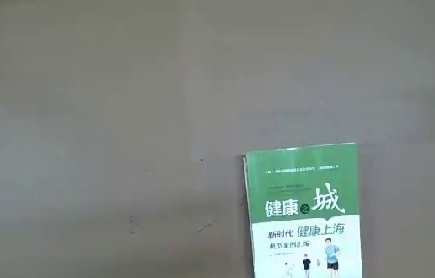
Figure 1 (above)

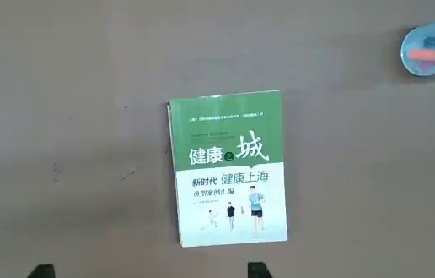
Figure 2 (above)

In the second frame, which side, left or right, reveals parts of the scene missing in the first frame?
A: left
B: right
B: right
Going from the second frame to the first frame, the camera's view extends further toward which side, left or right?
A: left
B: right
A: left
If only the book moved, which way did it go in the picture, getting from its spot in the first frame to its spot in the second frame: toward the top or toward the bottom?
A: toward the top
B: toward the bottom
A: toward the top
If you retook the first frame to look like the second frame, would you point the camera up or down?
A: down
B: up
A: down
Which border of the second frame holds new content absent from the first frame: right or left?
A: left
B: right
B: right
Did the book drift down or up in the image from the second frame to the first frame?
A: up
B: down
B: down
